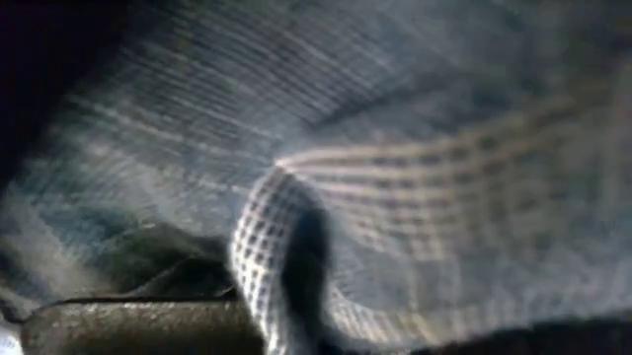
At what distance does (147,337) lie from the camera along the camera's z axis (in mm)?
35
